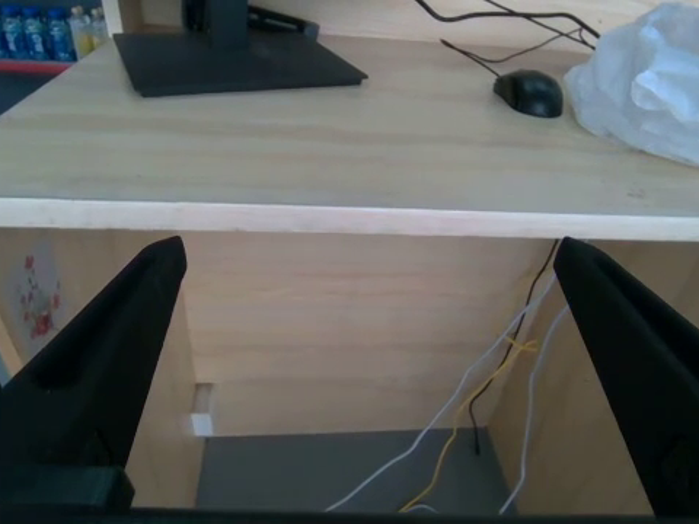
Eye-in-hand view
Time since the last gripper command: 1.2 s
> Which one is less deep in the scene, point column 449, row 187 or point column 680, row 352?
point column 680, row 352
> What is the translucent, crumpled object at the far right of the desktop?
It is a whitish plastic bag.
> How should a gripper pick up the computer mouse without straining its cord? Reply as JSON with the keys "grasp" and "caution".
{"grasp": "close gently on both sides of the body", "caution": "lift slowly and leave slack in the cord"}
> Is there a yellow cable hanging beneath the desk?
Yes, there is.
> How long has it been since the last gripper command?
It has been 1.2 s since the last gripper command.
